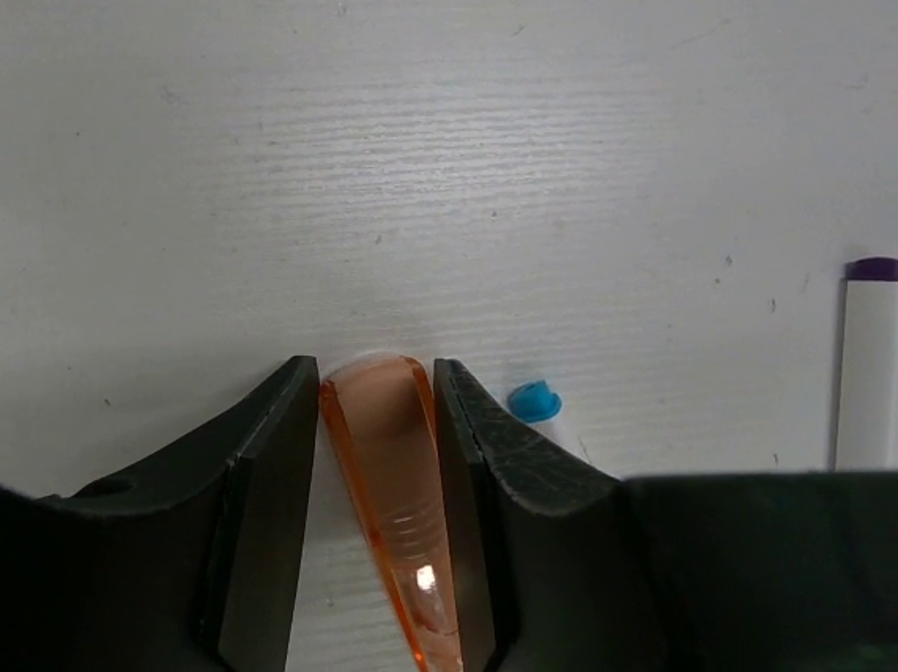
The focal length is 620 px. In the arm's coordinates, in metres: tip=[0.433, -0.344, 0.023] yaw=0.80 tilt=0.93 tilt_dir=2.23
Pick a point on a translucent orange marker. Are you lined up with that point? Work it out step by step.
Translucent orange marker: at (389, 452)
Going straight down, the gripper lands at: (371, 368)
Error right in the image ≈ 0.004 m
Error up in the image ≈ -0.021 m
Image right, in the arm's axes = (cos(yaw), sin(yaw)) = (cos(0.80), sin(0.80)) = (0.697, 0.717)
Image up, in the arm's axes = (-sin(yaw), cos(yaw)) = (-0.717, 0.697)
Move = error right × image right + error up × image up = 0.004 × (0.697, 0.717) + (-0.021) × (-0.717, 0.697) = (0.018, -0.012) m
Goal = tip + move = (0.433, -0.344) + (0.018, -0.012) = (0.451, -0.356) m
Distance to move = √(0.018² + (-0.012)²) = 0.022 m
Lined up (within 0.02 m)? 0.022 ≥ 0.02, so no
